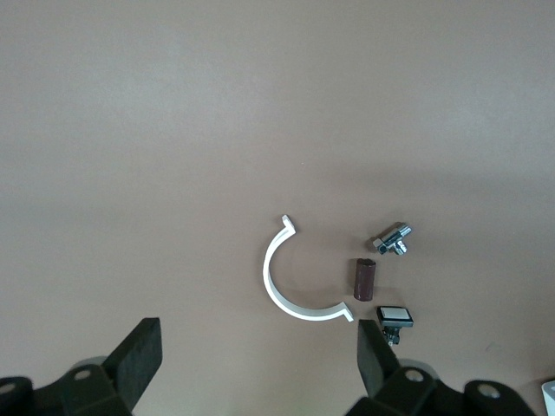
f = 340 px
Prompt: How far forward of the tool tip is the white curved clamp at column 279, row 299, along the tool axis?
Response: Around 36.4 cm to go.

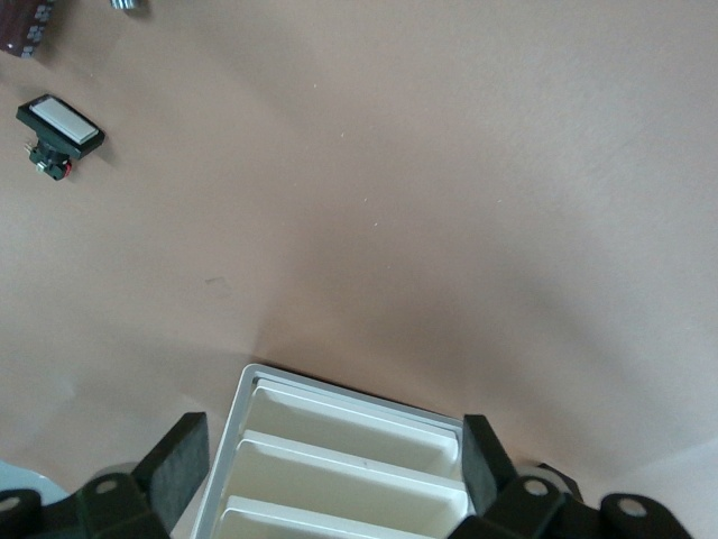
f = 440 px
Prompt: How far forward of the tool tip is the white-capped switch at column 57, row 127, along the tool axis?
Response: Around 18.3 cm to go.

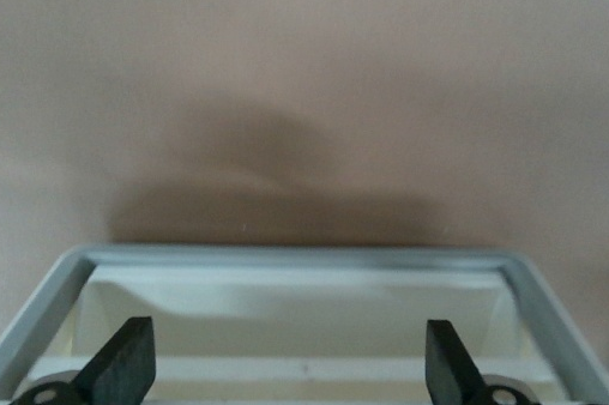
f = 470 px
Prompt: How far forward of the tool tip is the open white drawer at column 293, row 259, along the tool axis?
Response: Around 11.8 cm to go.

